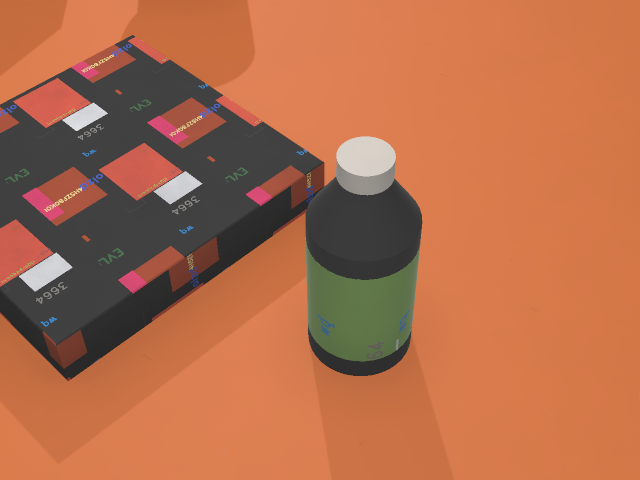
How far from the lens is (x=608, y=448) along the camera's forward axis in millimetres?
542

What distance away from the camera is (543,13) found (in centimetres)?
83.1

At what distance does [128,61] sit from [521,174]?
302 millimetres

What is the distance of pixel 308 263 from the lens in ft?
1.761

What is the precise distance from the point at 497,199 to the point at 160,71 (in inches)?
10.37

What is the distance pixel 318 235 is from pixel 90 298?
152mm

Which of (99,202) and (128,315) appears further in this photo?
(99,202)

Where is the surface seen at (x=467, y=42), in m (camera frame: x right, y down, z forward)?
(0.122, -0.163, 0.803)

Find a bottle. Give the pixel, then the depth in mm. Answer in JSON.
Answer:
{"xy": [362, 262], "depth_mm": 503}

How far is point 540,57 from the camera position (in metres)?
0.789

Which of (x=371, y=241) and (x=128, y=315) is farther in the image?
(x=128, y=315)

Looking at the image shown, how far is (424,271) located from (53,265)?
0.765 ft

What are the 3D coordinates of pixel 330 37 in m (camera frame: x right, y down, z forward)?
(0.009, -0.168, 0.809)

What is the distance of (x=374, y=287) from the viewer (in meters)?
0.518

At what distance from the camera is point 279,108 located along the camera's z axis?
0.747m

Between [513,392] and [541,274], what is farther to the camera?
[541,274]

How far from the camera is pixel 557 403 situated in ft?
1.846

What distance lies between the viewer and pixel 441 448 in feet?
1.781
